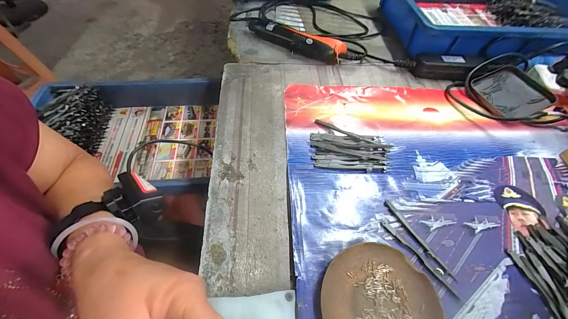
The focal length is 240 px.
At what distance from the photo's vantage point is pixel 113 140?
56.5 centimetres

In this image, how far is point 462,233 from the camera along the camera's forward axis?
11.56 inches

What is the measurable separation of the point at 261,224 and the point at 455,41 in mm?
471

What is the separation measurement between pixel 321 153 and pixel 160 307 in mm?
253

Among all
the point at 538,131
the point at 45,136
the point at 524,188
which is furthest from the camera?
the point at 538,131

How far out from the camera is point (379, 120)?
396 millimetres

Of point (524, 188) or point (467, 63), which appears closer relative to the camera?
point (524, 188)

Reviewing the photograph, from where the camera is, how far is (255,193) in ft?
1.017

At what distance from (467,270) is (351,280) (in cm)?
13.6

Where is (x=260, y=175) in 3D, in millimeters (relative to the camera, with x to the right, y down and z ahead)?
(-31, 21, 326)

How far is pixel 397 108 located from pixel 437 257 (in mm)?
241

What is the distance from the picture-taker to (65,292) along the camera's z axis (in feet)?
0.689

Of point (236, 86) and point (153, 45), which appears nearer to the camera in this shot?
point (236, 86)

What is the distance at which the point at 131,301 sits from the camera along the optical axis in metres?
0.160

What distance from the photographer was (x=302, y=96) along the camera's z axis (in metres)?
0.417

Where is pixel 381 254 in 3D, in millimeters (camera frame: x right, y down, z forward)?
(106, 104, 264)

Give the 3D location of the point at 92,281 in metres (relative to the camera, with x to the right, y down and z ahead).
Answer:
(-0.131, 0.084, 0.167)

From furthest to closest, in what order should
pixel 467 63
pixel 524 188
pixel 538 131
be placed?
pixel 467 63
pixel 538 131
pixel 524 188

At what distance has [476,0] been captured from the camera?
63.1 centimetres

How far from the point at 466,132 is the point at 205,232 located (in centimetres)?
41.6

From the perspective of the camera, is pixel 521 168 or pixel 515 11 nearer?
pixel 521 168

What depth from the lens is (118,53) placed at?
1.613 metres

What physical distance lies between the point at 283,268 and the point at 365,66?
15.99 inches
